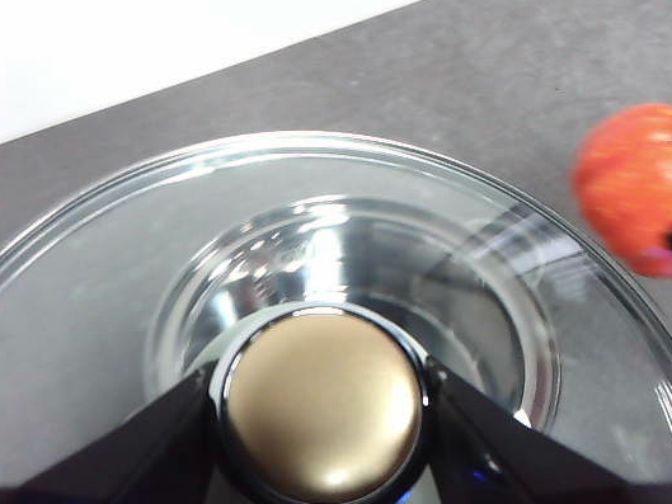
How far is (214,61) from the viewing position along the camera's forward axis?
0.780 metres

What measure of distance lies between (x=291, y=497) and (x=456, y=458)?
29 millimetres

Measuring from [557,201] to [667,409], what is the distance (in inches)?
18.15

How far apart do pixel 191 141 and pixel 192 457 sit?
623 millimetres

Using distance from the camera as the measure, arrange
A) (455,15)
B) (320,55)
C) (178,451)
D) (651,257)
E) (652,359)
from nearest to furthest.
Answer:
1. (178,451)
2. (652,359)
3. (651,257)
4. (320,55)
5. (455,15)

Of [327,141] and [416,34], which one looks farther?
[416,34]

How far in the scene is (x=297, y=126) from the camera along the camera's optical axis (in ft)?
2.282

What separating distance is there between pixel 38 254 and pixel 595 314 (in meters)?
0.181

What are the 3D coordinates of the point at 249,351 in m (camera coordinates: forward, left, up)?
(0.110, 0.017, -0.019)

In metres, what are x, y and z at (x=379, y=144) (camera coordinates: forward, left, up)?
(0.213, -0.016, 0.040)

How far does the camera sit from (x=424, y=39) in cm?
82.4

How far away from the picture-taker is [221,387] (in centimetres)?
11.3

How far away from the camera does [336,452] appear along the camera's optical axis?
0.100 meters

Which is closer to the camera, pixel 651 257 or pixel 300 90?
pixel 651 257

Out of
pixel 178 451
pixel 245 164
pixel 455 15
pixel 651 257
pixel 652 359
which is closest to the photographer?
pixel 178 451

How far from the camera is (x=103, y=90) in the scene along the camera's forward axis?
0.722m

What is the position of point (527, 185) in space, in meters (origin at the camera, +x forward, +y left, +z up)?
(0.625, -0.205, 0.071)

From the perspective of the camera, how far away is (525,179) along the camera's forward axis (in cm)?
63.2

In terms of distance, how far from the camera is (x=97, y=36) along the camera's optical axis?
676 mm

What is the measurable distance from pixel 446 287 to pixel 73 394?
0.128 metres

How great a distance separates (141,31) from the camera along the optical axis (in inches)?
27.58

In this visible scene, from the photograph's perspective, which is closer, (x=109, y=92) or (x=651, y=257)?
(x=651, y=257)

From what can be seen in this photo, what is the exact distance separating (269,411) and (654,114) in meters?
0.248
